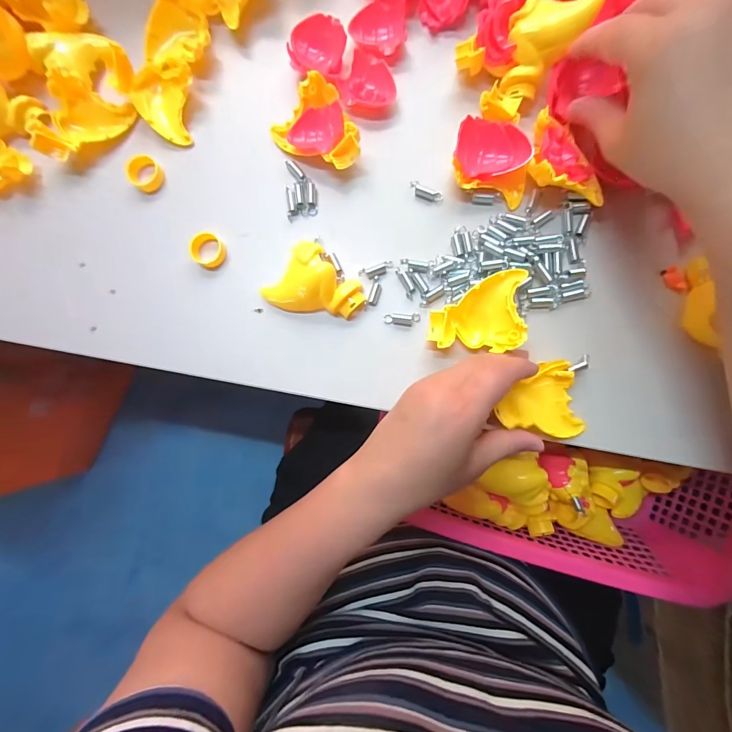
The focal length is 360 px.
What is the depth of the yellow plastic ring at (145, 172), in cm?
29.5
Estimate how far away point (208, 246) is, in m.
0.28
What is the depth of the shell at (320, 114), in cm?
27.8
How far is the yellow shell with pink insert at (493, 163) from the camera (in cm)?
26.8
